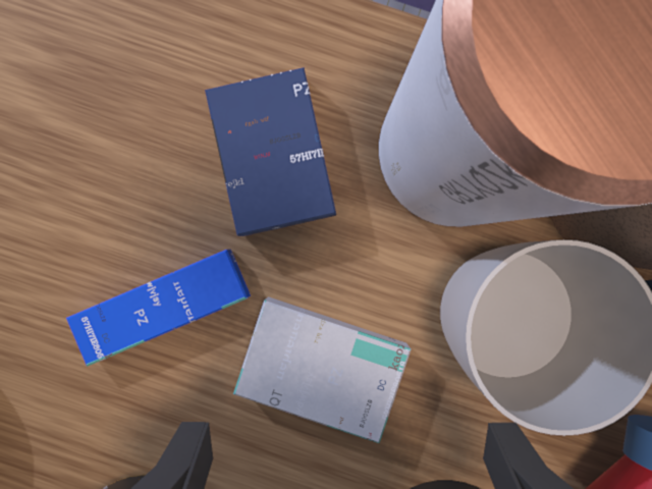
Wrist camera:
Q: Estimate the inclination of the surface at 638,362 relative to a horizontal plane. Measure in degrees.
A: 89 deg
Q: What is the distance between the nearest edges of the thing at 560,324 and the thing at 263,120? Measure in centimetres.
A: 5.5 centimeters
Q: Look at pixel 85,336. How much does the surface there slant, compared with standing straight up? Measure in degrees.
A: 90 deg
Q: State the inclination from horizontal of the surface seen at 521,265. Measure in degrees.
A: 0 deg
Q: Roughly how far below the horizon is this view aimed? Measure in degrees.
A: 89 deg
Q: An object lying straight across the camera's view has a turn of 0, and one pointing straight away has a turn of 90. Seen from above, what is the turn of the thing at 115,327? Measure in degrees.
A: 23 deg
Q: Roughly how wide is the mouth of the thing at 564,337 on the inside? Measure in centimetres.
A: 6.0 centimeters
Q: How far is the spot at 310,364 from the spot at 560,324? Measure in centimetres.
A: 10.8 centimeters
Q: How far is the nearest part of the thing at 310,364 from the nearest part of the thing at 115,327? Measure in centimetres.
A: 0.7 centimeters
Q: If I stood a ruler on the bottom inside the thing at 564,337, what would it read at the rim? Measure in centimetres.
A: 4.8 centimeters
